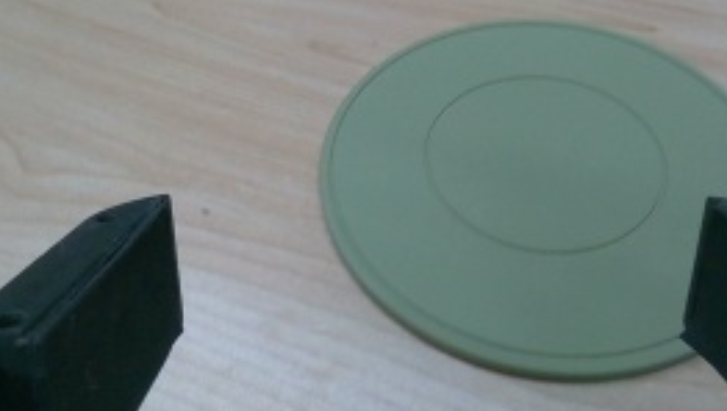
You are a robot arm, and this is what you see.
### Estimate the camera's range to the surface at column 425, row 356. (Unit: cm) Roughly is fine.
Roughly 18 cm.

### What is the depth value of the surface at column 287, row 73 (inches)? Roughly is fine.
Roughly 10 in.

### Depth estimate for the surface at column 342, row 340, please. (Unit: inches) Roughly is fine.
Roughly 7 in.

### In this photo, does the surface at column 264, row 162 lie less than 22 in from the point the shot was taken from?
Yes.

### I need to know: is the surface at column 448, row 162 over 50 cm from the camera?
No.

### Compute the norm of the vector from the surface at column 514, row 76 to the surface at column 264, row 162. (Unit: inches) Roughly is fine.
Roughly 4 in.

